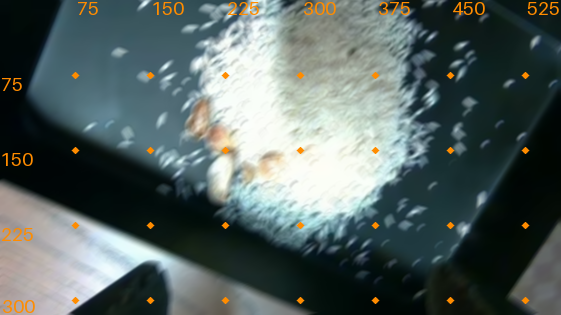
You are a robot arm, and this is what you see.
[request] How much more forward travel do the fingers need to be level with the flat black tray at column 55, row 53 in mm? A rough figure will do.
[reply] ~128 mm.
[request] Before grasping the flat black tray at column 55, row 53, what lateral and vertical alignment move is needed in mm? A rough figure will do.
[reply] Left by 118 mm, up by 22 mm.
